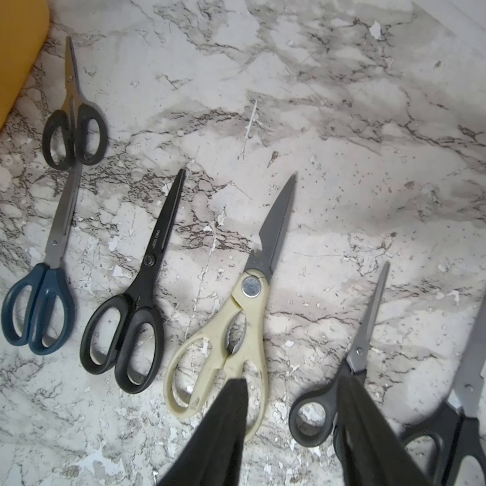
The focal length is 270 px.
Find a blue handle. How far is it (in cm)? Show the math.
Pixel: (33, 280)
Edges: (10, 343), (27, 274)
Size in the image = sqrt((27 - 10)**2 + (343 - 274)**2) = 71 px
Real size ~ 5.9 cm
Depth = focal length * real size / size in the image = 270 * 5.9 / 71 = 22.4 cm
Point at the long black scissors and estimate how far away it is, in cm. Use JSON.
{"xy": [451, 426], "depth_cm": 18.3}
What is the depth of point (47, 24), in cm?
24.8
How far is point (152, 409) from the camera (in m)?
0.227
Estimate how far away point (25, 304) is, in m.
0.250
